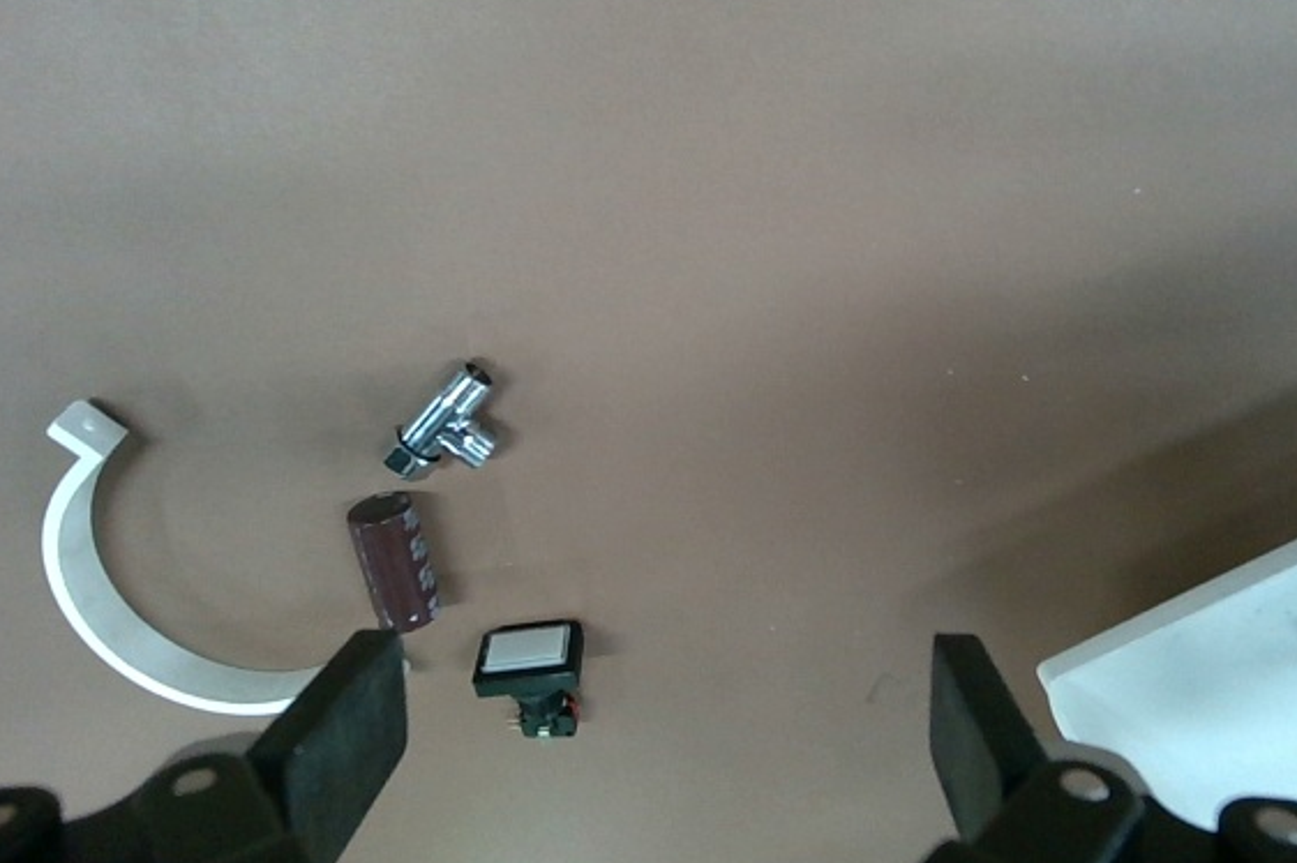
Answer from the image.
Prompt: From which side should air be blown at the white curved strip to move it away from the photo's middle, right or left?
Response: Right

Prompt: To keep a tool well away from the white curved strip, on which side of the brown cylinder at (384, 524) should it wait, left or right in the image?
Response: Right

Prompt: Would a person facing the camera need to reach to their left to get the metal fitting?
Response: No

